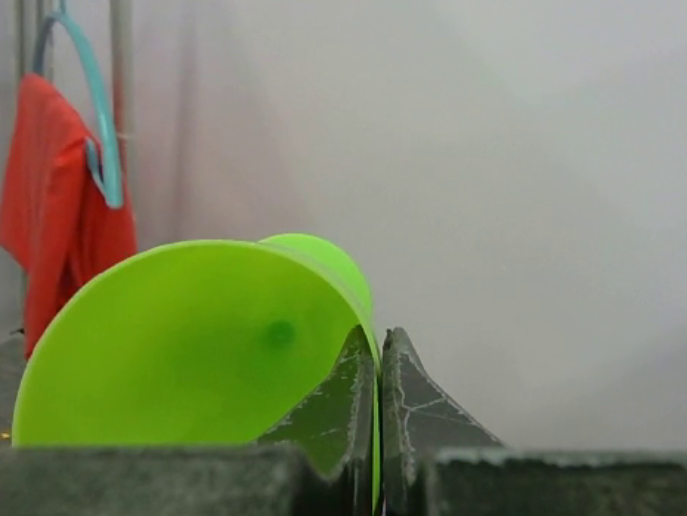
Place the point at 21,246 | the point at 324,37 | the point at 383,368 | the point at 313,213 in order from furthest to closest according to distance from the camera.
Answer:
the point at 21,246
the point at 313,213
the point at 324,37
the point at 383,368

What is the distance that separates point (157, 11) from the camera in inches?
27.46

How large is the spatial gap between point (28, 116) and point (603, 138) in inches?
22.69

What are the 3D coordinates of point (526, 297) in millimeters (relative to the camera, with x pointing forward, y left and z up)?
(559, -182, -40)

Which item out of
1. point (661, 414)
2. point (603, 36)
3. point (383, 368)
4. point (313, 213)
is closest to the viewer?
point (383, 368)

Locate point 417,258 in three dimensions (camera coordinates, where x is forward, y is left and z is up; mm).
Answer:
(605, -78, 0)

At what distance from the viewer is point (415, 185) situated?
586 mm

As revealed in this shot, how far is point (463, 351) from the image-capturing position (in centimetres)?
60.7

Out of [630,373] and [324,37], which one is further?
[324,37]

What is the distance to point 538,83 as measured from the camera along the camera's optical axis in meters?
0.505

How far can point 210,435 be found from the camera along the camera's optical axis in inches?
6.08

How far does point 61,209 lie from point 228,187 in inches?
9.13

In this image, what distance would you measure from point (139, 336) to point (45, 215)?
1.392 feet

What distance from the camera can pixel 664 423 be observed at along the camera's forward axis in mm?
530

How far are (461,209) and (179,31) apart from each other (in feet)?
1.287

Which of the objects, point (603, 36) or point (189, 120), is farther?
point (189, 120)

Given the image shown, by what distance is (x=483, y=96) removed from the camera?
0.531 meters

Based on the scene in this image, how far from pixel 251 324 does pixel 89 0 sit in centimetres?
73.3

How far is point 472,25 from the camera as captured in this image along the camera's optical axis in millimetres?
521

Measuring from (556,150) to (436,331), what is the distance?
22.5cm

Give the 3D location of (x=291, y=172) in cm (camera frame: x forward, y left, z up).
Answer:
(65.5, 5.7, 9.5)

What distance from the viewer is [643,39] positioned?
1.506 feet

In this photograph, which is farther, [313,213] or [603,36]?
[313,213]
